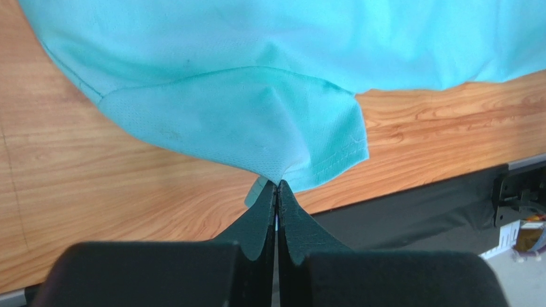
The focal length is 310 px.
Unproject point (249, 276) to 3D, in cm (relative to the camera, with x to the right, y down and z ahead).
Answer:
(-0.3, 1.7, 4.3)

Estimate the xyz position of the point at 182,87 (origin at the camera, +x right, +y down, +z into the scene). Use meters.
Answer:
(-0.058, -0.043, 0.196)

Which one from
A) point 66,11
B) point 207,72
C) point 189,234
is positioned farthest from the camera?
point 189,234

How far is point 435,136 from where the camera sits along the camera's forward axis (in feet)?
1.02

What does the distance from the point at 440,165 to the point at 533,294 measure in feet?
1.15

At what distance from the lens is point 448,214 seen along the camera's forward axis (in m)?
0.34

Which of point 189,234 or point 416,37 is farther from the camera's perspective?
point 416,37

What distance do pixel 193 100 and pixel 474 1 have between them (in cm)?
28.6

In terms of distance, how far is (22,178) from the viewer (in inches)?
7.02

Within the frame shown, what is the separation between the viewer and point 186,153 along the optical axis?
0.19 m

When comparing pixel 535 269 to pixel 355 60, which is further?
pixel 535 269

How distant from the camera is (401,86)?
0.27 metres

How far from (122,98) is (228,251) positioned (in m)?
0.18

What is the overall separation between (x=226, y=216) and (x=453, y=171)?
258mm

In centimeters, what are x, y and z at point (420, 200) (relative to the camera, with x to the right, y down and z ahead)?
(15.7, 5.0, 32.0)

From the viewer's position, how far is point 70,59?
17.1 cm

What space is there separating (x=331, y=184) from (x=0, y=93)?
0.23 meters

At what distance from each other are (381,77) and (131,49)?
0.19 meters

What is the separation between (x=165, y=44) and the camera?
18.8 cm

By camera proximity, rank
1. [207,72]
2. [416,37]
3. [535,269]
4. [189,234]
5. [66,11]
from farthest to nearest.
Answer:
[535,269] → [416,37] → [189,234] → [207,72] → [66,11]

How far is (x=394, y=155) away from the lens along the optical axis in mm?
293

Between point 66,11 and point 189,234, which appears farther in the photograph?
point 189,234

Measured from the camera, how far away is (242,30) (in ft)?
0.67
